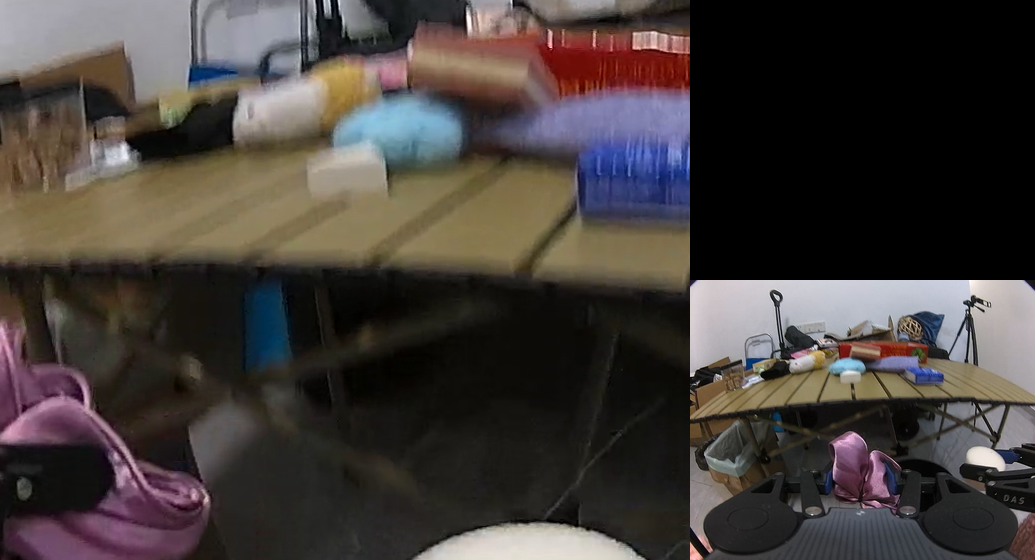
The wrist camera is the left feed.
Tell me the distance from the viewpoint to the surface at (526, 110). It's roughly 423 mm from the lens.
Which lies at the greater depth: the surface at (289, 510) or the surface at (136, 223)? That would be the surface at (289, 510).
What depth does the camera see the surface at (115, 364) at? Roughly 644 mm from the viewpoint.
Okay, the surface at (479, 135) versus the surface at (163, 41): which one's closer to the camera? The surface at (479, 135) is closer.
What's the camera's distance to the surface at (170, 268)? The camera is 332 mm from the surface at (170, 268).
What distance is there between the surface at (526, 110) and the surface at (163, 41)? It comes to 1470 mm.
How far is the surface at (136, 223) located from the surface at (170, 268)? roughly 105 mm
